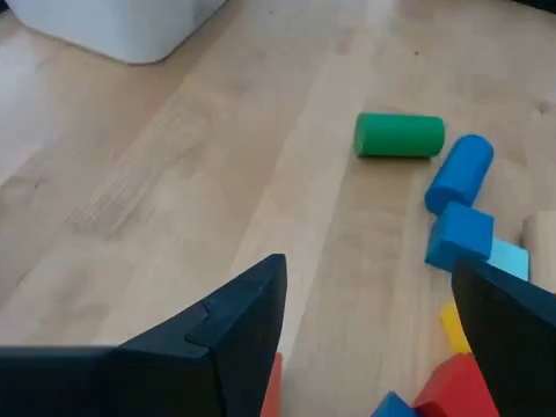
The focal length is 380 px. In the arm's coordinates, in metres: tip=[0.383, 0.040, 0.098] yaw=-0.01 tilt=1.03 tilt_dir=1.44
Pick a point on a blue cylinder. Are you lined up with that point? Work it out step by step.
Blue cylinder: pixel (459, 180)
Where the gripper would land if lowered vertically: (316, 374)
Offset right in the picture ≈ 0.084 m
Offset up in the picture ≈ 0.114 m
Picture right, in the arm's axes = (cos(yaw), sin(yaw)) = (cos(-0.01), sin(-0.01)) = (1.000, -0.010)
Picture up, in the arm's axes = (-sin(yaw), cos(yaw)) = (0.010, 1.000)
Move = offset right × picture right + offset up × picture up = 0.084 × (1.000, -0.010) + 0.114 × (0.010, 1.000) = (0.085, 0.113) m
New position = tip + move = (0.383, 0.040) + (0.085, 0.113) = (0.468, 0.153) m
Distance to move = √(0.085² + 0.113²) = 0.141 m
Lined up (within 0.02 m)? 0.141 ≥ 0.02, so no
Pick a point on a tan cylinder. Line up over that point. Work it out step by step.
Tan cylinder: pixel (546, 238)
Where the gripper would land if lowered vertically: (316, 374)
Offset right in the picture ≈ 0.137 m
Offset up in the picture ≈ 0.078 m
Picture right, in the arm's axes = (cos(yaw), sin(yaw)) = (cos(-0.01), sin(-0.01)) = (1.000, -0.010)
Picture up, in the arm's axes = (-sin(yaw), cos(yaw)) = (0.010, 1.000)
Move = offset right × picture right + offset up × picture up = 0.137 × (1.000, -0.010) + 0.078 × (0.010, 1.000) = (0.138, 0.077) m
New position = tip + move = (0.383, 0.040) + (0.138, 0.077) = (0.521, 0.117) m
Distance to move = √(0.138² + 0.077²) = 0.158 m
Lined up before moving (within 0.02 m)? 0.158 ≥ 0.02, so no
